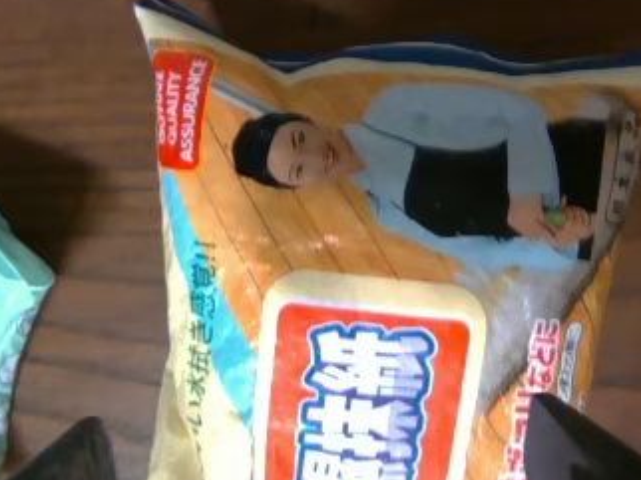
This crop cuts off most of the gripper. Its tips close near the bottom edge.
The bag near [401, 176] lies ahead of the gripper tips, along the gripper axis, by 5.7 centimeters.
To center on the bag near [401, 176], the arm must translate right.
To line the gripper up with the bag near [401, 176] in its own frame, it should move 2.1 centimeters to the right and 2.5 centimeters up.
